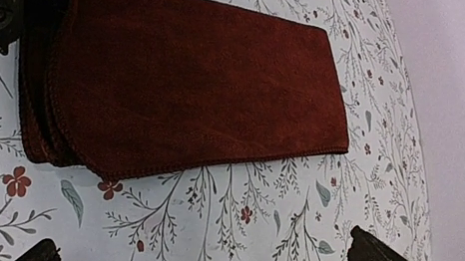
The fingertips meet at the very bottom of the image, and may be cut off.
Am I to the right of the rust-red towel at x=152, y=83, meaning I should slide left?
Yep.
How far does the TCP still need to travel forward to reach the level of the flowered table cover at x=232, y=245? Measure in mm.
Roughly 115 millimetres.
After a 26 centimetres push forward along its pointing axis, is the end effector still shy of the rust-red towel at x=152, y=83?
Nope.
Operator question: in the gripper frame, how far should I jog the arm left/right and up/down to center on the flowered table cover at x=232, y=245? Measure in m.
Right 0.025 metres / down 0.141 metres.
